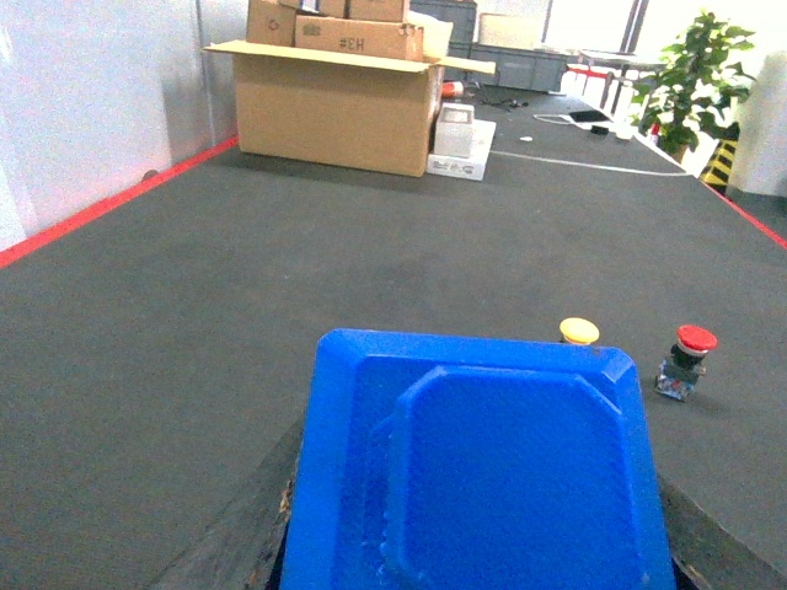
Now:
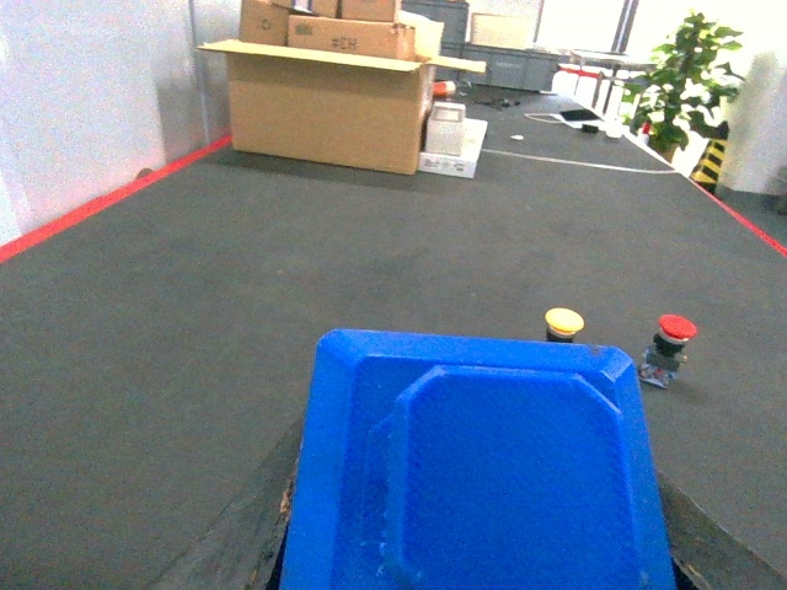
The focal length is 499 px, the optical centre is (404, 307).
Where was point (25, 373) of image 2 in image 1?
[25, 381]
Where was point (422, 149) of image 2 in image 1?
[430, 151]
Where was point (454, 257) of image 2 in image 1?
[463, 262]
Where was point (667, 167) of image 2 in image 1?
[678, 169]
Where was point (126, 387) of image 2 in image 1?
[127, 397]
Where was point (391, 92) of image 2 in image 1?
[400, 93]
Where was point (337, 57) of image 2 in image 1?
[345, 57]
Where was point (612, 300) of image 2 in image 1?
[626, 307]
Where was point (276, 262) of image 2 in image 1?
[282, 267]
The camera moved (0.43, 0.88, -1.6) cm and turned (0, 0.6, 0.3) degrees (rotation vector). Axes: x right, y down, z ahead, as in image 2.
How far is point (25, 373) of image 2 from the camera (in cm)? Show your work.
Match in image 1: (25, 381)
Lens distortion: small
Without the rotation = (25, 381) rotated by (0, -0.6, -0.3) degrees = (17, 384)
Parallax in y = 384 - 373 = 11 px
Pixels from centre = 384 - 307 = 77 px
Depth = (focal length * move down - pixels from centre * move ahead) / parallax = (499 * 0.88 - 77 * (-1.6)) / 11 = (439.12 - (-123.2)) / 11 = 562.32 / 11 = 51.1 cm
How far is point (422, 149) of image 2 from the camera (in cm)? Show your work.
Match in image 1: (430, 151)
Lens distortion: small
Without the rotation = (430, 151) rotated by (0, -0.6, -0.3) degrees = (424, 151)
Parallax in x = 424 - 422 = 2 px, too small to triangulate
Estimated depth ~ 123.7 cm
